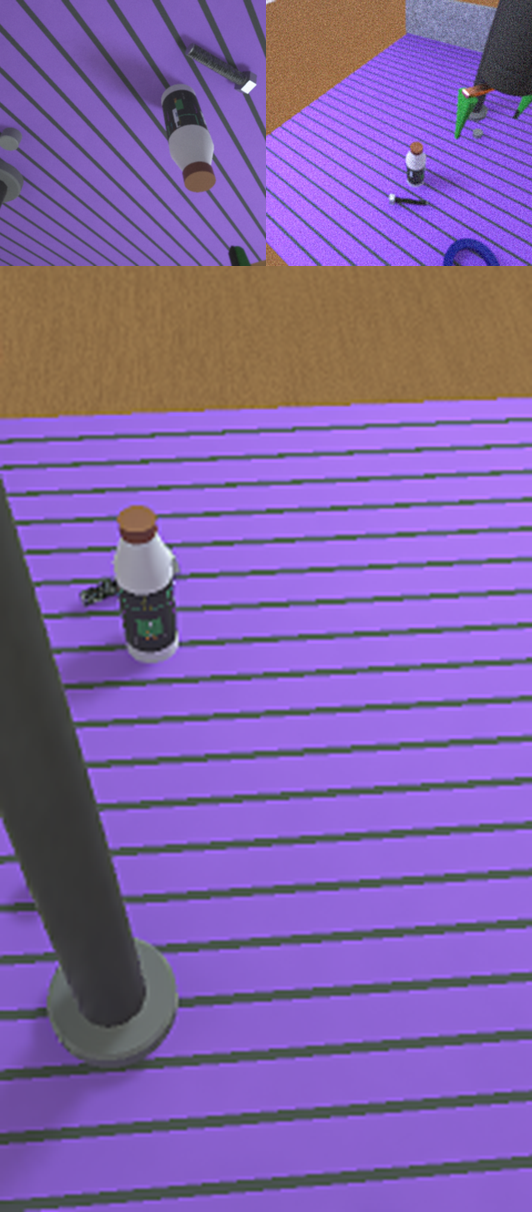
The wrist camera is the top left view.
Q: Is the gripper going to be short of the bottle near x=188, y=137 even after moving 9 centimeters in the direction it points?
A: Yes.
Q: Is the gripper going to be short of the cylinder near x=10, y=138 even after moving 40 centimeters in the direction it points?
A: No.
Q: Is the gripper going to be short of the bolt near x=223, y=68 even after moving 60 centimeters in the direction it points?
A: No.
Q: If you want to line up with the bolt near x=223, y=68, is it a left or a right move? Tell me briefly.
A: Easy: right.
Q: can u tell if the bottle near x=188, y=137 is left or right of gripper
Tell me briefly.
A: From what I can see, right.
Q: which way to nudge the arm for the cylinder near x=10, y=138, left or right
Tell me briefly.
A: Left, that's it.
